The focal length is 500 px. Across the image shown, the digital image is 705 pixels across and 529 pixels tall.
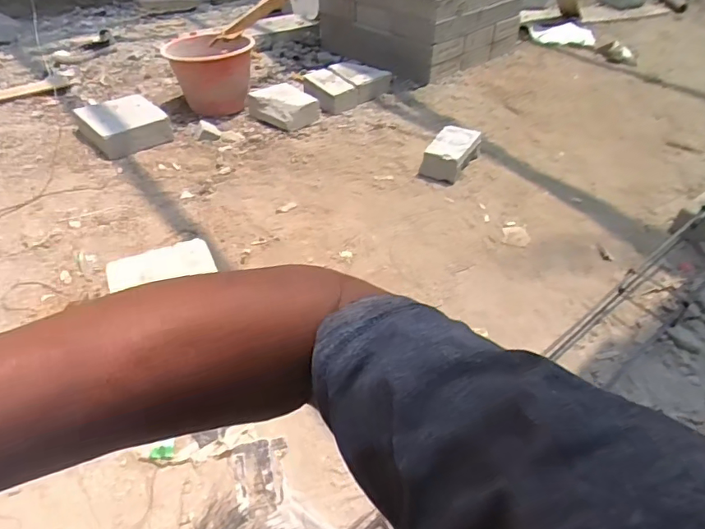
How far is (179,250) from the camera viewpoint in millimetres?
1008

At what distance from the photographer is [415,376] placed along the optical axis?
0.202 m

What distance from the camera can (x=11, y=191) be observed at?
4.070ft

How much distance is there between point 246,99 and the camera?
1569mm

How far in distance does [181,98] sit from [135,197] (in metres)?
0.536

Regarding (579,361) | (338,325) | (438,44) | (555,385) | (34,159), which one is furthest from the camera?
(438,44)

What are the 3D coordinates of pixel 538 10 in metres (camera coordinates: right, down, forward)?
(0.888, -1.214, 2.410)

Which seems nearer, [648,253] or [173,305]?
[173,305]

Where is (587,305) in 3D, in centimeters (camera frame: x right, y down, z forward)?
(48.8, 8.6, 104.6)

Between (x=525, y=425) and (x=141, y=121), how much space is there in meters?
1.453

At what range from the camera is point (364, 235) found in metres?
1.167

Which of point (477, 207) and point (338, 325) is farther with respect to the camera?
point (477, 207)

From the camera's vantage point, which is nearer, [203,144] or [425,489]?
[425,489]

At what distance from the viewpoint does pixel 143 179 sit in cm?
131.0

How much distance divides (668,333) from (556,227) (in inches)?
14.63

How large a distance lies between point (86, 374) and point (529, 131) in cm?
158.8

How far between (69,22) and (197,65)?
110.9cm

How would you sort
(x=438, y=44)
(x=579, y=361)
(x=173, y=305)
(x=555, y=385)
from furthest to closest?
(x=438, y=44) → (x=579, y=361) → (x=173, y=305) → (x=555, y=385)

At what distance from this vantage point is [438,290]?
1046mm

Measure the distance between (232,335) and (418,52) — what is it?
66.52 inches

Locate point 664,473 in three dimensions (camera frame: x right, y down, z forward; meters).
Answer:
(0.084, 0.056, 0.136)

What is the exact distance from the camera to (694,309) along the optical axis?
1.015 m

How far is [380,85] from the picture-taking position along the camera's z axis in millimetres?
1722
